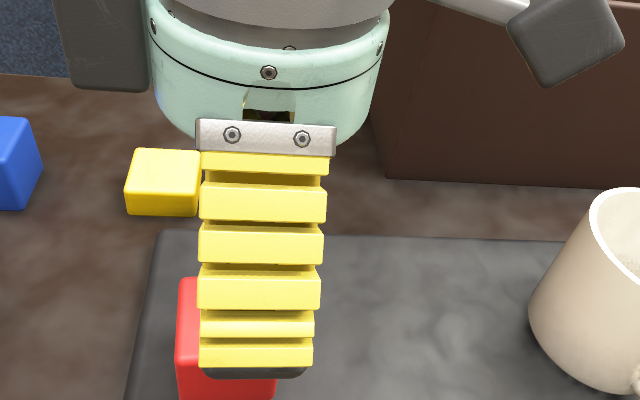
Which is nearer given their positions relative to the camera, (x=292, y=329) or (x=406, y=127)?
(x=292, y=329)

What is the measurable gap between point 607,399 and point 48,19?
4.075 ft

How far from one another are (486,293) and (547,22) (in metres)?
0.25

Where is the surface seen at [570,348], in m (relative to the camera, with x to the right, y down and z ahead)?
(0.146, 0.087, 0.299)

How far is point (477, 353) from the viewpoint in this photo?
315 millimetres

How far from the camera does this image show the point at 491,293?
1.146 feet

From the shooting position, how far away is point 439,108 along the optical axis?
0.40 meters

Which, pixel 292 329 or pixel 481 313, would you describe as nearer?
pixel 292 329

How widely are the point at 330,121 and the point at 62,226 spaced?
29.0cm

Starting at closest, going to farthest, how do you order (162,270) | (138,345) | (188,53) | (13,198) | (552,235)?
(188,53) → (138,345) → (162,270) → (13,198) → (552,235)

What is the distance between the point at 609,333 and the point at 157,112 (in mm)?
392

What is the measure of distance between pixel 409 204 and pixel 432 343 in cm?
14.1

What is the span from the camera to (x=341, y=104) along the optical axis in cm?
14.2

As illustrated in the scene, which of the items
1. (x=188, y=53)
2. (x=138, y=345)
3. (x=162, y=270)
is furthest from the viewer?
(x=162, y=270)

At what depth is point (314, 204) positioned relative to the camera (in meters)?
0.14

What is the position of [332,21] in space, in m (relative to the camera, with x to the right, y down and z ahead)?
(0.003, -0.042, 0.120)

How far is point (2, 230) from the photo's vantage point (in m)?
0.35

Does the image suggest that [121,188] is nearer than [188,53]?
No

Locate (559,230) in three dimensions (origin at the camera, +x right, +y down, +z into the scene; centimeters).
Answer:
(20.1, 2.6, 43.0)

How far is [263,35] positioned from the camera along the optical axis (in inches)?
4.81

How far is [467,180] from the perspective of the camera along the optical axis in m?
0.45

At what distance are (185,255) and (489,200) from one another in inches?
10.30

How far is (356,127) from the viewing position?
15.7 cm
